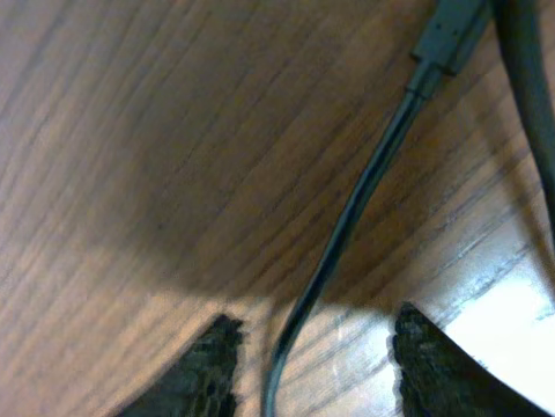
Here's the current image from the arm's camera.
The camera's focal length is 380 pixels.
Query: Report the depth value at pixel (302,197).
Result: 10.5 centimetres
Query: I need the depth offset of pixel (145,85) relative to pixel (433,85), please.
Result: 2.2 centimetres
Query: what is distance of pixel (163,309) to the camera
Result: 12.7 centimetres
Query: How far away does pixel (167,263) sit from the point where this was shot?
Result: 12.2 centimetres
Query: I'm trying to tell which is farther from the camera, pixel (290,285) or pixel (534,153).
Result: pixel (290,285)
Query: Tell me how far it is between pixel (302,197) and pixel (534,153).
Result: 6.0 centimetres
